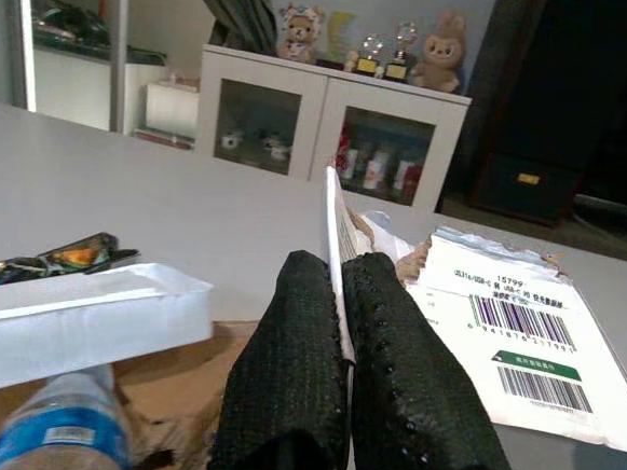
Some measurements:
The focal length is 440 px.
Let me check the distance from the point at column 155, row 305 to the barcode-labelled mailer at column 512, row 337. Reply in plain English. -> Measured in 3D, the distance from the point at column 155, row 305 to the barcode-labelled mailer at column 512, row 337 is 7.0 inches.
If I'm looking through this camera, how far away is the barcode-labelled mailer at column 512, row 337? Reply in plain English. -> In camera coordinates, the barcode-labelled mailer at column 512, row 337 has a depth of 5.7 inches.
Please estimate how far the point at column 207, row 388 lies from the point at column 233, row 348. Reply in plain English. -> Straight-line distance, the point at column 207, row 388 to the point at column 233, row 348: 1.4 inches.
What's the distance to the point at column 149, row 468 from the camera position? Reply in plain English. -> The camera depth at the point at column 149, row 468 is 7.3 inches.
Which is closer to where the photo was taken from, the point at column 567, row 403 or the point at column 207, row 388? Reply in plain English. -> Comparing the point at column 567, row 403 and the point at column 207, row 388, the smaller distance from the camera belongs to the point at column 567, row 403.
